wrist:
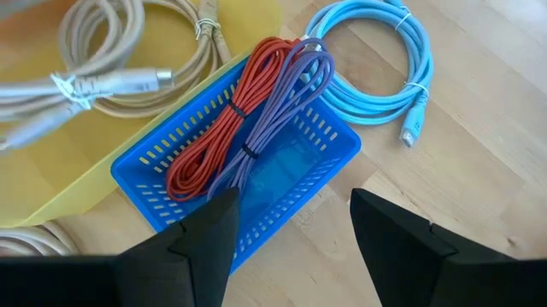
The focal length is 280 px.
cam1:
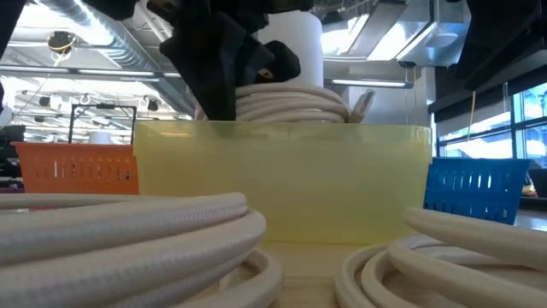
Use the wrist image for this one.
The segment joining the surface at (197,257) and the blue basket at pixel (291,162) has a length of 204 millimeters.
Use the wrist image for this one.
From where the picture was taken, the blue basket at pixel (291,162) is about 262 millimeters away.
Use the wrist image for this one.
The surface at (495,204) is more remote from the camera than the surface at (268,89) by 48 millimeters.
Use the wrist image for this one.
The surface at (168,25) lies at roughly 290 millimeters from the camera.
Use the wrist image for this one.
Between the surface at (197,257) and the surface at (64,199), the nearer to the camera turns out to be the surface at (197,257).
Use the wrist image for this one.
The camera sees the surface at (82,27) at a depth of 265 millimeters.
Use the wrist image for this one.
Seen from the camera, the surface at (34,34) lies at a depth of 282 millimeters.
